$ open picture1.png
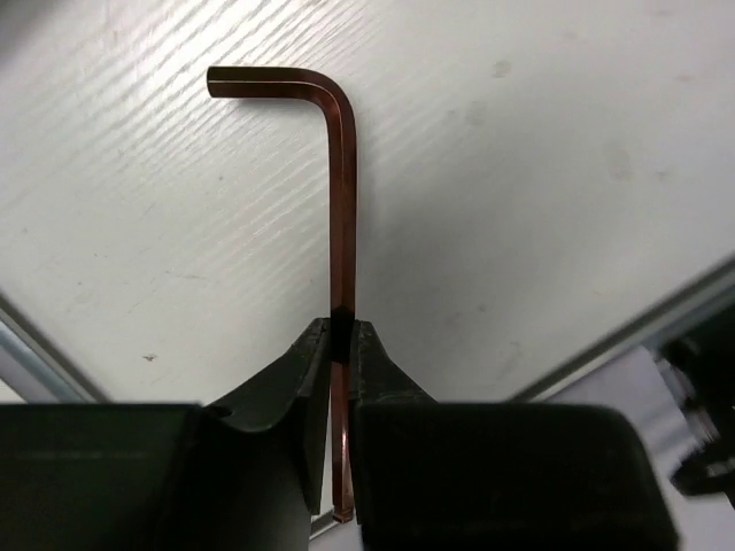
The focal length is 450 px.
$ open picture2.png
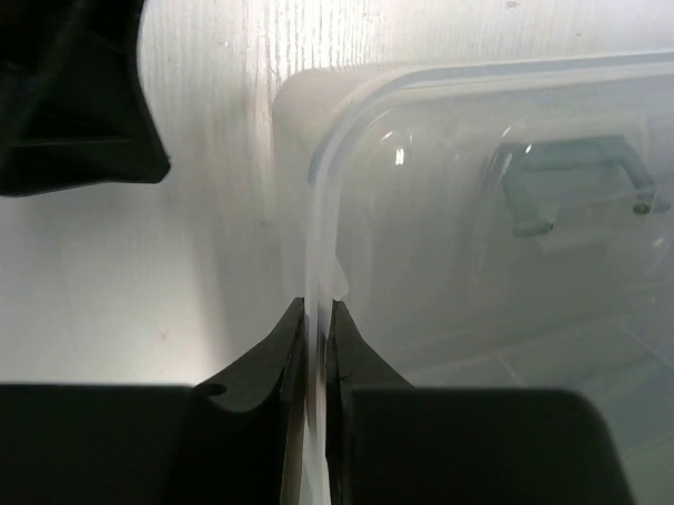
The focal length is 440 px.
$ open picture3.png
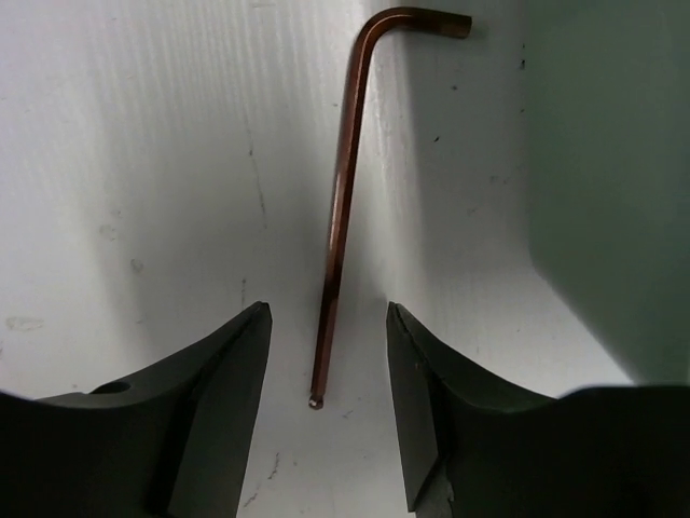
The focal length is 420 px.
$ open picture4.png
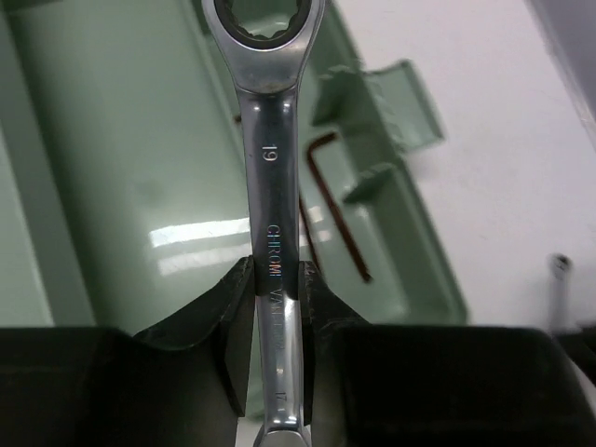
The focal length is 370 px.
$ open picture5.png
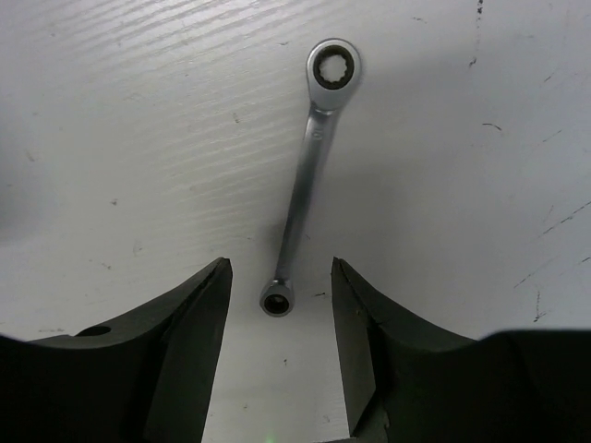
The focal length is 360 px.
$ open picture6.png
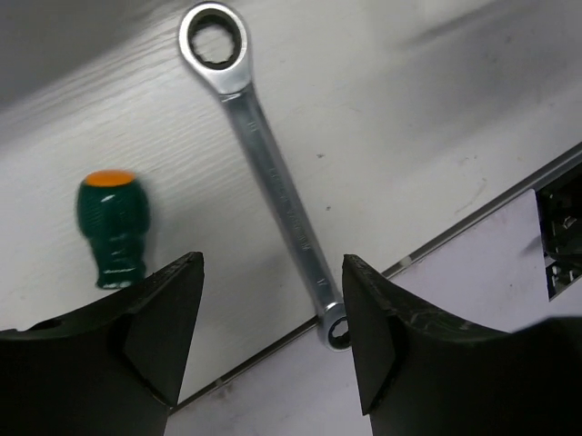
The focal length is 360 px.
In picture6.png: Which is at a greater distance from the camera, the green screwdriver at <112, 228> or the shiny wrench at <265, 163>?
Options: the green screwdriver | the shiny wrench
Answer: the shiny wrench
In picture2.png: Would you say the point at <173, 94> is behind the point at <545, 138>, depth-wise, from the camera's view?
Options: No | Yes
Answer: No
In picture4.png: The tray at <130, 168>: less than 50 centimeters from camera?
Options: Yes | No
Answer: Yes
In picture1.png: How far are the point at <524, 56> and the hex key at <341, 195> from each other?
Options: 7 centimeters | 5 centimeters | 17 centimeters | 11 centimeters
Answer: 7 centimeters
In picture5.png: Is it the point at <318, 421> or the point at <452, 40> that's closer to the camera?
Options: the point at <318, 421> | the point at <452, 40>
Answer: the point at <452, 40>
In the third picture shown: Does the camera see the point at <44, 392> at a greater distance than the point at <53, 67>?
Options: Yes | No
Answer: Yes
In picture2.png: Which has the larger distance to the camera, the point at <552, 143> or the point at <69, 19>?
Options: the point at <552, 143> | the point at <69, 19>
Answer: the point at <552, 143>
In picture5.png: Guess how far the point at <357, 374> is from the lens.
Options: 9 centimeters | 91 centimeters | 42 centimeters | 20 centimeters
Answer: 9 centimeters
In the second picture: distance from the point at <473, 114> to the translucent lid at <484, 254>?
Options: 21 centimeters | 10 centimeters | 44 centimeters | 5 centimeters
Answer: 10 centimeters
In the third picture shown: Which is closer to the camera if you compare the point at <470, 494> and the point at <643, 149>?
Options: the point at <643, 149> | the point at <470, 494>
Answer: the point at <470, 494>
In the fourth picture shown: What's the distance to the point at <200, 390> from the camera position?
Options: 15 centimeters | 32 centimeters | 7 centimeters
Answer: 7 centimeters
